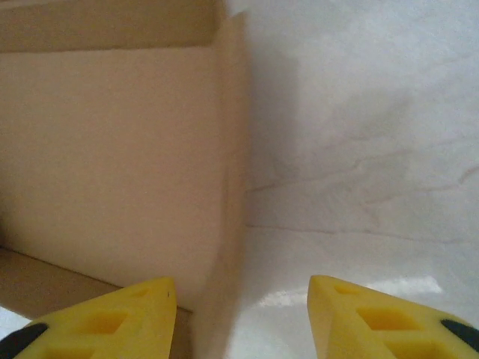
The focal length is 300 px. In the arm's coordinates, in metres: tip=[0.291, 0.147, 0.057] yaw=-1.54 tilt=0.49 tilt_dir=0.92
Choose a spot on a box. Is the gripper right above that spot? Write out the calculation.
Box: at (123, 93)
Spot straight below the gripper: (279, 241)
Error right in the image ≈ -0.083 m
Error up in the image ≈ 0.071 m
Image right, in the arm's axes = (cos(yaw), sin(yaw)) = (cos(-1.54), sin(-1.54)) = (0.031, -1.000)
Image up, in the arm's axes = (-sin(yaw), cos(yaw)) = (1.000, 0.031)
Move = error right × image right + error up × image up = -0.083 × (0.031, -1.000) + 0.071 × (1.000, 0.031) = (0.068, 0.085) m
New position = tip + move = (0.291, 0.147) + (0.068, 0.085) = (0.359, 0.232) m
Length of the move = √(0.068² + 0.085²) = 0.109 m
Lined up (within 0.02 m)? 0.109 ≥ 0.02, so no
